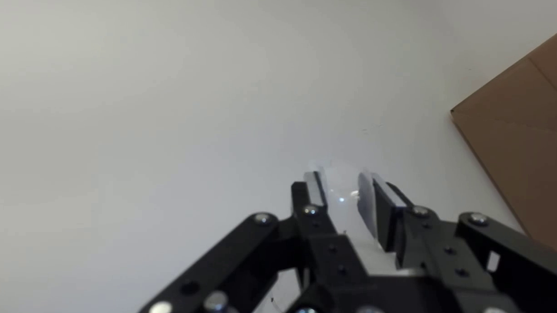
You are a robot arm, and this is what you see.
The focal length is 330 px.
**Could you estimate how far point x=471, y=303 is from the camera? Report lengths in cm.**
7.4 centimetres

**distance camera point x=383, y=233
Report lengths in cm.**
13.4 centimetres

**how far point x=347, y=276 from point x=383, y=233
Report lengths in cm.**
5.4 centimetres

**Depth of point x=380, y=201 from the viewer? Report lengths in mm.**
138 millimetres

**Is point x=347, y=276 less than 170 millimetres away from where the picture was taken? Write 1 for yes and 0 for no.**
1

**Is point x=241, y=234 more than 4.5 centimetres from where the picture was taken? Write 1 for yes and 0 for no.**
1

